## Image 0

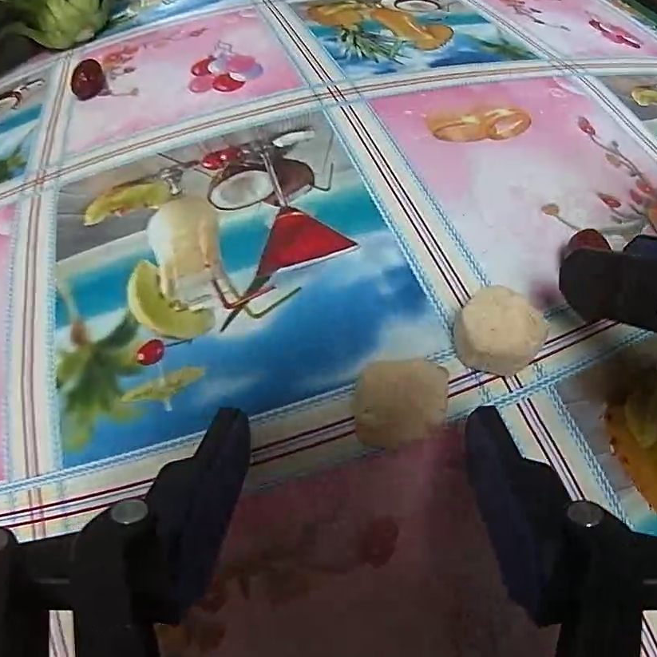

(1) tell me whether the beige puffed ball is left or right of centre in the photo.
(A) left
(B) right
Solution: (B) right
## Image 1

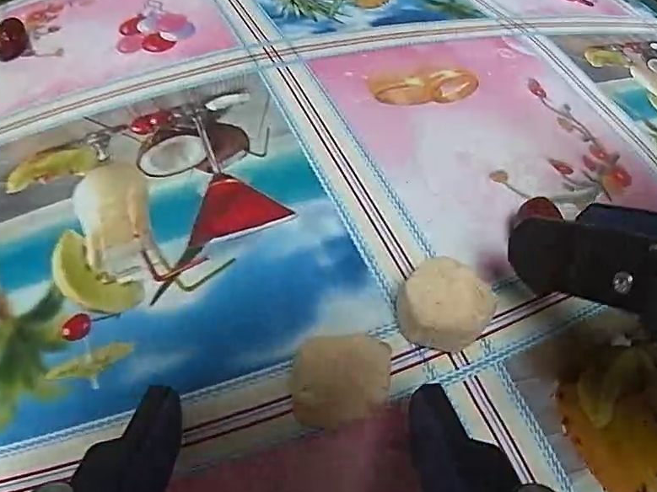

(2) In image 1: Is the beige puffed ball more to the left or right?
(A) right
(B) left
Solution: (A) right
